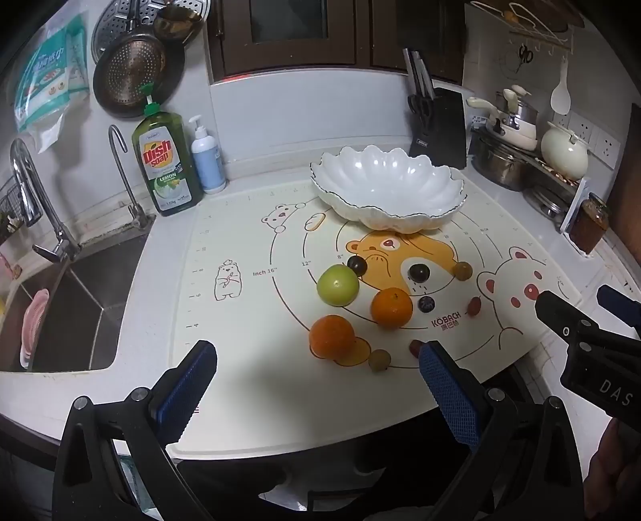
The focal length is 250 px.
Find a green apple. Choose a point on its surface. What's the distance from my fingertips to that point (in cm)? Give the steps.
Where the fingertips would meet: pixel (317, 336), depth ~ 13.1 cm
Green apple: pixel (337, 285), depth ~ 26.7 cm
Forward = object depth - fingertip depth = 26.7 - 13.1 = 13.6 cm
Right of the fingertips ~ 2.2 cm
Down from the fingertips ~ -2.1 cm
Distance = sqrt(forward**2 + right**2 + down**2) = sqrt(13.6**2 + 2.2**2 + (-2.1)**2) = 13.9 cm
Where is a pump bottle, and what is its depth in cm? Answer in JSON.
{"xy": [207, 158], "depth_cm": 44.8}
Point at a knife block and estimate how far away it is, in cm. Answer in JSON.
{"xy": [439, 128], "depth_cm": 48.0}
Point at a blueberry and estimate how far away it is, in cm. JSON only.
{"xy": [426, 304], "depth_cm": 27.3}
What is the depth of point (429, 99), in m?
0.425
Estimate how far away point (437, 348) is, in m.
0.093
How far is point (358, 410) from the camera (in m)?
0.208
